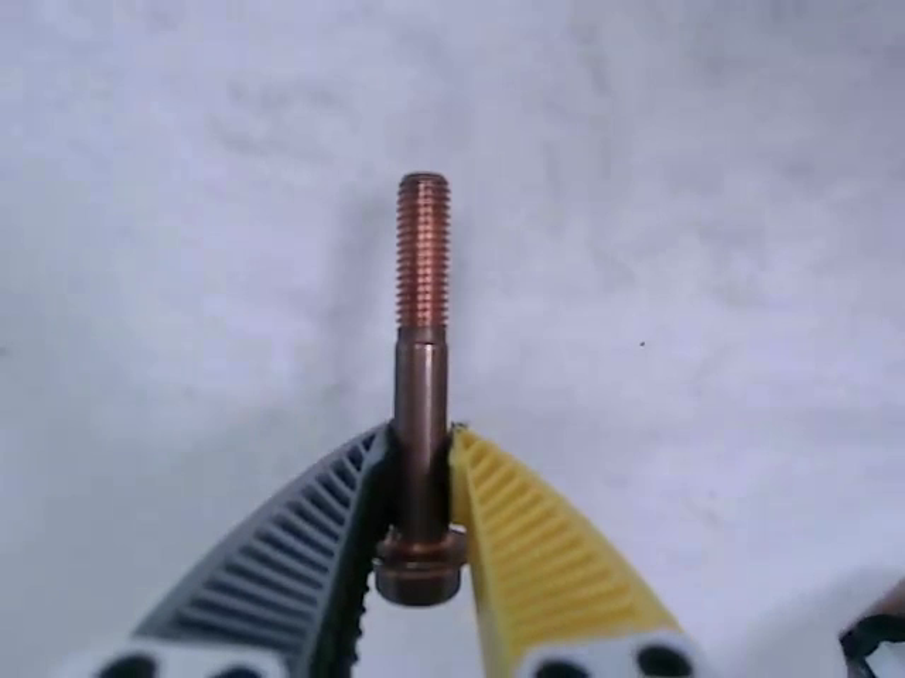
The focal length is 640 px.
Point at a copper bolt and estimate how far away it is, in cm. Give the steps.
Pixel: (422, 554)
Edges: (418, 605), (442, 178)
Apparent size = sqrt((442 - 418)**2 + (605 - 178)**2) = 428 px
Actual size ~ 7.8 cm
Depth = focal length * actual size / apparent size = 640 * 7.8 / 428 = 11.7 cm
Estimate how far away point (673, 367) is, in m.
0.16
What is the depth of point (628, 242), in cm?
14.6
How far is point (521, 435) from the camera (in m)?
0.17
